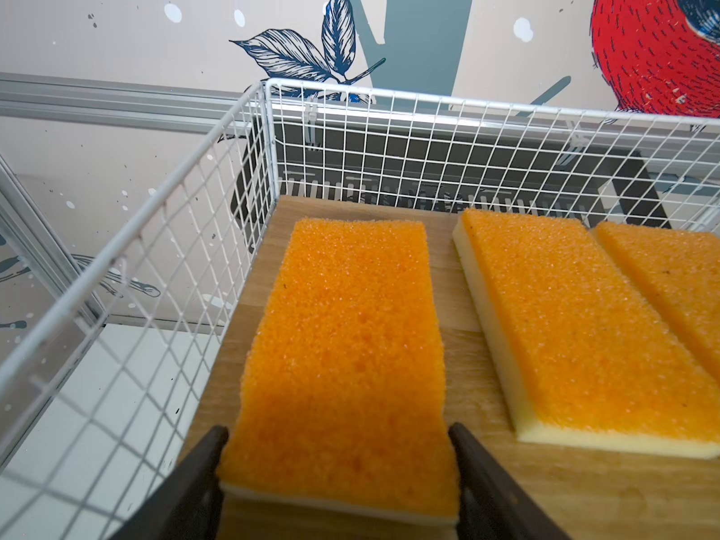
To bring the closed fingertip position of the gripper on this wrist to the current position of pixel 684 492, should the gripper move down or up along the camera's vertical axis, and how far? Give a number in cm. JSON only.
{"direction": "down", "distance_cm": 2.2}

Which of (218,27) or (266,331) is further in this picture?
(218,27)

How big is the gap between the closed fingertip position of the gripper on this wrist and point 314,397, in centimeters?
1.7

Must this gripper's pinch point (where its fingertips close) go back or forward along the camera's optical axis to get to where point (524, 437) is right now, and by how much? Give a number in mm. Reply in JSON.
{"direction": "forward", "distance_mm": 22}

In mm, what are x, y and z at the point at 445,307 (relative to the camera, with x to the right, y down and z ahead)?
(43, 18, 160)

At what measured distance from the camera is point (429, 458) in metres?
0.081

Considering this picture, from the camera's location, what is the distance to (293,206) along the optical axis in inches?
8.10

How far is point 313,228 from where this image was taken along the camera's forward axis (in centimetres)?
13.8

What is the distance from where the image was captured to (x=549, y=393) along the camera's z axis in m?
0.111

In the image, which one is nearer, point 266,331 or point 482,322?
point 266,331

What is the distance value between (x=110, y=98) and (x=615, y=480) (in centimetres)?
49.4

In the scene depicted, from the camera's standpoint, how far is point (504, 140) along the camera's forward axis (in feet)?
1.134

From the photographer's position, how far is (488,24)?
1.040ft

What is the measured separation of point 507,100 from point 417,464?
39.7 centimetres

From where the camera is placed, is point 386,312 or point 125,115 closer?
point 386,312

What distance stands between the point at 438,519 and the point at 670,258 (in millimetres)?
184

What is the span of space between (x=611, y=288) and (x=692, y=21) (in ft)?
1.150

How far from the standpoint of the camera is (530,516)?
0.214 ft

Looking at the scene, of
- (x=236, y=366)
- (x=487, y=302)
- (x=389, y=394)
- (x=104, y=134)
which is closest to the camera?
(x=389, y=394)

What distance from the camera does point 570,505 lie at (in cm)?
10.8

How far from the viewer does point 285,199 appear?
21.1 centimetres

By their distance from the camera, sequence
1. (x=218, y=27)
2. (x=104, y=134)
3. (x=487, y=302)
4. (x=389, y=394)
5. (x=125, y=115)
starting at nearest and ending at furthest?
(x=389, y=394) → (x=487, y=302) → (x=218, y=27) → (x=125, y=115) → (x=104, y=134)

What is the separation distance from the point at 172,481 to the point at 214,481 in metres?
0.016

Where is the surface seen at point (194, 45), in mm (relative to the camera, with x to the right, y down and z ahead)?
(-185, -234, 318)

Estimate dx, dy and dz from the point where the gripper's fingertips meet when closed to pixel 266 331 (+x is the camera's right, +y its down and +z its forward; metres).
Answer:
(-0.023, -0.029, 0.005)

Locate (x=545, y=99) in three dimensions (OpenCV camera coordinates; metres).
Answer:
(0.209, -0.183, 0.363)

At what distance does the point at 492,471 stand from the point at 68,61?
20.42 inches
